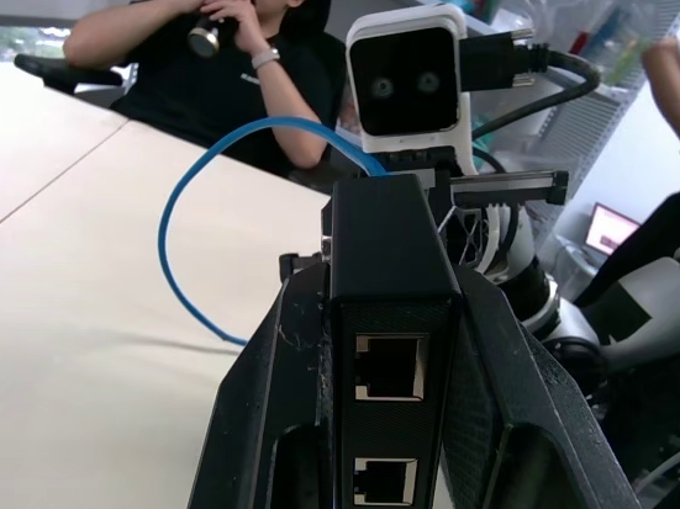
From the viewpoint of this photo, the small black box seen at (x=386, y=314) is 7 centimetres away.
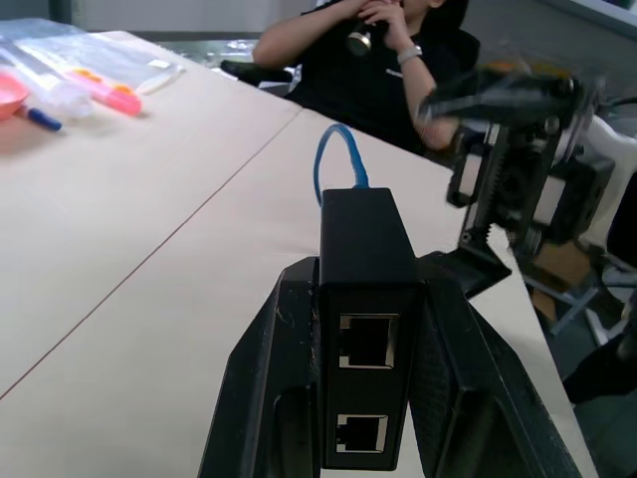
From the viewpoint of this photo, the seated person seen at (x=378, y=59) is 98 centimetres away.
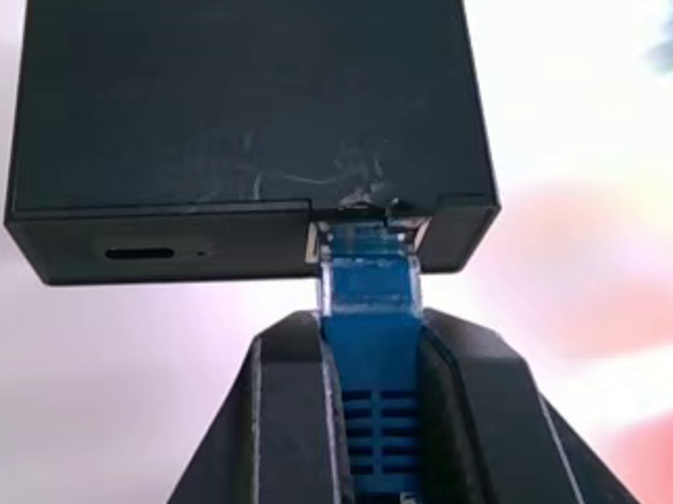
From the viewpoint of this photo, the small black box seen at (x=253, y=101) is 10 centimetres away.
